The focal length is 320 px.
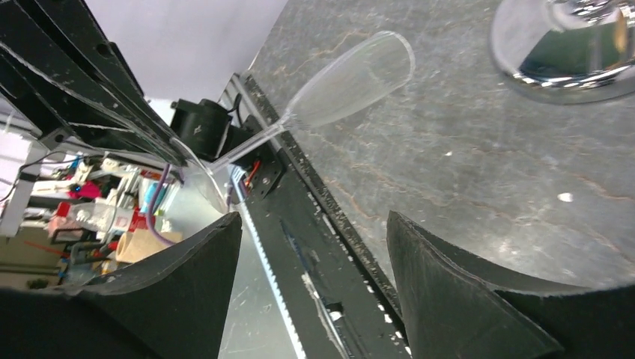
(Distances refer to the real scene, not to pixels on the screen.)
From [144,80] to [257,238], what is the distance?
1.594 ft

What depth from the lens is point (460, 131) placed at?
0.974 ft

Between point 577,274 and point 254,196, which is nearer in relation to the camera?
point 577,274

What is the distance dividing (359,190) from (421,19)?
0.211 metres

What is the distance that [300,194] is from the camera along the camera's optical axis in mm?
448

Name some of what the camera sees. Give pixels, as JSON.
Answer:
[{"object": "clear wine glass", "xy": [352, 75]}]

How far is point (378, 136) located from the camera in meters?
0.372

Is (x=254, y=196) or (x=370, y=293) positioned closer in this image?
(x=370, y=293)

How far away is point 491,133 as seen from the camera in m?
0.275

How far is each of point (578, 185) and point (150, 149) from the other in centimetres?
29.5

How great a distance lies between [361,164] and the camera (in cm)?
37.9

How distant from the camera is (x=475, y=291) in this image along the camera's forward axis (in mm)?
67

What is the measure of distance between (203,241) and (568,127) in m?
0.262

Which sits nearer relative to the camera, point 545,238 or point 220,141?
point 545,238

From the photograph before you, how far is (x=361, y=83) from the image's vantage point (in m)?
0.251

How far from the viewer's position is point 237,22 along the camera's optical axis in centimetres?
72.4

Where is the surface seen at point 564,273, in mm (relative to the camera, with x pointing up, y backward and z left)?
(-61, -212, -165)

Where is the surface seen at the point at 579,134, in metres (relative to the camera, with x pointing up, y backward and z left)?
(0.033, -0.228, -0.188)
